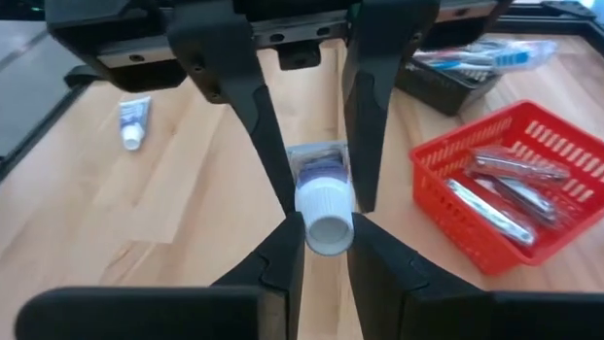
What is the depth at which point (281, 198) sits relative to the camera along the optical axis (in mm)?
118

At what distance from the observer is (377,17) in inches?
4.37

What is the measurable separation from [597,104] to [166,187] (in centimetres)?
51.0

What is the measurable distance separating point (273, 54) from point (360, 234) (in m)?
0.425

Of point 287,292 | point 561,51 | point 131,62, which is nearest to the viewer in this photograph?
point 287,292

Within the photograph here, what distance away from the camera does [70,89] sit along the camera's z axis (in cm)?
41.7

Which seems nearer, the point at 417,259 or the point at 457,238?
the point at 417,259

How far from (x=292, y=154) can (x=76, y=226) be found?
24.7 centimetres

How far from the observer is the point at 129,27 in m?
0.123

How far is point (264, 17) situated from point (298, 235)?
0.093 meters

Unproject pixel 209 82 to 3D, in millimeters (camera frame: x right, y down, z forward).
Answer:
(-39, -37, 134)

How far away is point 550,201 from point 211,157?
0.320 meters

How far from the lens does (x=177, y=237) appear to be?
0.266 metres

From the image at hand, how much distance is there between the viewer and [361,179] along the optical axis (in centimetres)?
11.8

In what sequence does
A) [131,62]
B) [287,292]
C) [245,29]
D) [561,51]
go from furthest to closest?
[561,51]
[131,62]
[245,29]
[287,292]

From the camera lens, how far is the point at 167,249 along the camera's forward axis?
25.8 centimetres

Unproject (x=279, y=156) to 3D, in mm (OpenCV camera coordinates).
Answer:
(-8, -5, 117)

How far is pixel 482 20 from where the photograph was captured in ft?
0.479

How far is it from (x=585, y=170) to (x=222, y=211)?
1.044ft

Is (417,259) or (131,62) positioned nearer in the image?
(417,259)

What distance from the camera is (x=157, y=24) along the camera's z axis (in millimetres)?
128

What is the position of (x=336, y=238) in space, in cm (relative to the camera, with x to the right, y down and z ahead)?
(1.0, 2.1, 9.6)

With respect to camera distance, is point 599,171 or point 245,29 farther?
point 599,171
